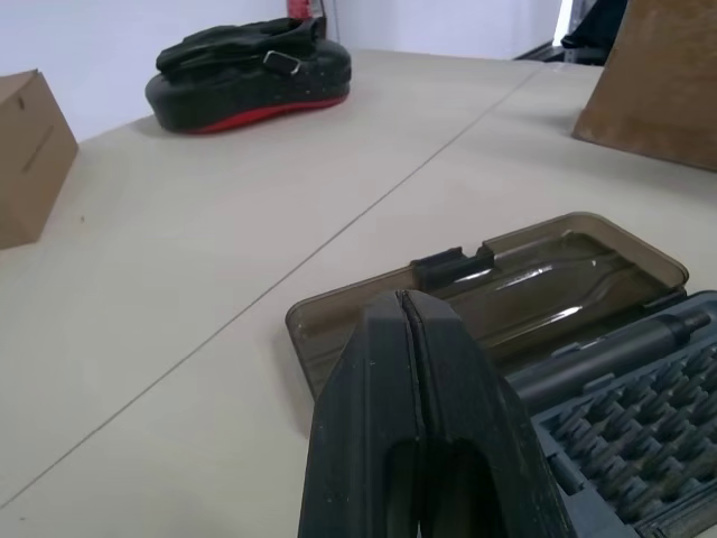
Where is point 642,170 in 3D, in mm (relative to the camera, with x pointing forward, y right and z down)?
(349, 226, -80)

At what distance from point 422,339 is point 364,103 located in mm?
505

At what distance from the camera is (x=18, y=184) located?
340 mm

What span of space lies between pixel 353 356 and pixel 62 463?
0.183 m

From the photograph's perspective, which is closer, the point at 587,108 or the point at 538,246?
the point at 538,246

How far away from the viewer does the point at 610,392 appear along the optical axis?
17.4 centimetres

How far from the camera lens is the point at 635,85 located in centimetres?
37.2

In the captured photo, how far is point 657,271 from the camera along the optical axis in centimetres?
23.3

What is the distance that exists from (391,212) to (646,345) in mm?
188

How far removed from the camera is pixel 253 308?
25.6 cm

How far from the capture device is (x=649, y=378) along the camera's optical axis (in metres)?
0.177

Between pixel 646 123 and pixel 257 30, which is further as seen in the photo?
pixel 257 30

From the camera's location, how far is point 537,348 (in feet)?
0.679

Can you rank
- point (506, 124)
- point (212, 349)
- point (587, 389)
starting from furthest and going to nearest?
point (506, 124), point (212, 349), point (587, 389)

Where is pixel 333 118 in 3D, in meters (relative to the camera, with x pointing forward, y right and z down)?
(0.498, -0.029, -0.173)

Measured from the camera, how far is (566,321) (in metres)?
0.218

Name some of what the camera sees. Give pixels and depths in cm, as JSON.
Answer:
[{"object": "black latch", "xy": [454, 265], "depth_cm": 25.8}]

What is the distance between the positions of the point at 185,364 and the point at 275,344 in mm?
46
